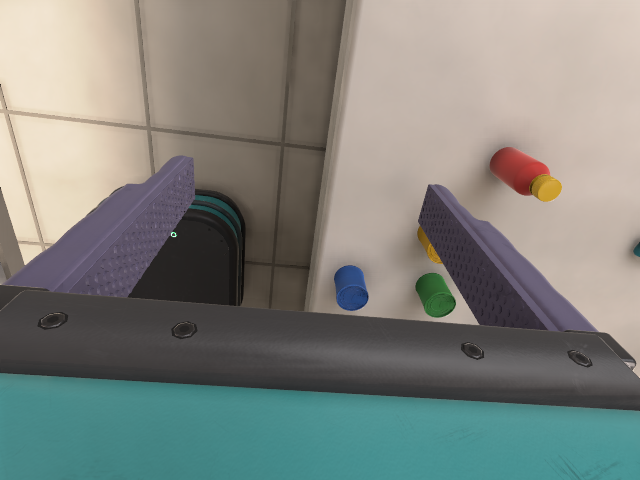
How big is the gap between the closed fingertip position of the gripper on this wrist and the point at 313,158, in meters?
1.13

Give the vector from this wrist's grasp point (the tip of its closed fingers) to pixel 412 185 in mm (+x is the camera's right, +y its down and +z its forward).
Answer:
(139, -51, 324)

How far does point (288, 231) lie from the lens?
56.72 inches

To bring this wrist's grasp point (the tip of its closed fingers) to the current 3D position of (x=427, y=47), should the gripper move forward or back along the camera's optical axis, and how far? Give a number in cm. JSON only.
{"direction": "forward", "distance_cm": 23.8}

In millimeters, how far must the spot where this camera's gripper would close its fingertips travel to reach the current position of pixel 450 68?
354

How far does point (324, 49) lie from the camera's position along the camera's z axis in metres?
1.13

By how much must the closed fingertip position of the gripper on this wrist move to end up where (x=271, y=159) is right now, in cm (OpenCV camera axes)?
(-16.7, -25.8, 109.2)

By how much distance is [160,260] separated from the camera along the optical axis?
3.844 ft

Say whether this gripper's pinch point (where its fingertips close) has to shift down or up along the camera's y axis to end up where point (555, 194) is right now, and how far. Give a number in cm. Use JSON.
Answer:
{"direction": "up", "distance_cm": 2.5}

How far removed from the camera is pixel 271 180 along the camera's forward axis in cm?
133.6

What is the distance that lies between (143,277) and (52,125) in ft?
1.95

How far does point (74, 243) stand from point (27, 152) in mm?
1510

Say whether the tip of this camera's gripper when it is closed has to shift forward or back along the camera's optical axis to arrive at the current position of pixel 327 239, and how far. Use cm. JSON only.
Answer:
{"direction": "forward", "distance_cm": 36.3}

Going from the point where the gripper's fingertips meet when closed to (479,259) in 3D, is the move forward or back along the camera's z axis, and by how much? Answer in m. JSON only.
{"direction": "back", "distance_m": 0.064}

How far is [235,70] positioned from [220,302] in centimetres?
76.2

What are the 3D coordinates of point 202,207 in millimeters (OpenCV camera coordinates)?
(-377, -104, 1173)

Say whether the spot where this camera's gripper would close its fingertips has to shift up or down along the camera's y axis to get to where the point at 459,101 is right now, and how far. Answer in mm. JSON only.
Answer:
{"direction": "up", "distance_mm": 152}

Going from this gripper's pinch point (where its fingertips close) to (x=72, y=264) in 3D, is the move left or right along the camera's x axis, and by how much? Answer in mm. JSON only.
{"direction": "left", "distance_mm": 63}

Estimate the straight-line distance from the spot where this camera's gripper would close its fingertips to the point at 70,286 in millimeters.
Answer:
133

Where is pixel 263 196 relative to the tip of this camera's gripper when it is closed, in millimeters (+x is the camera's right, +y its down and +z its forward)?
(-206, -135, 1159)
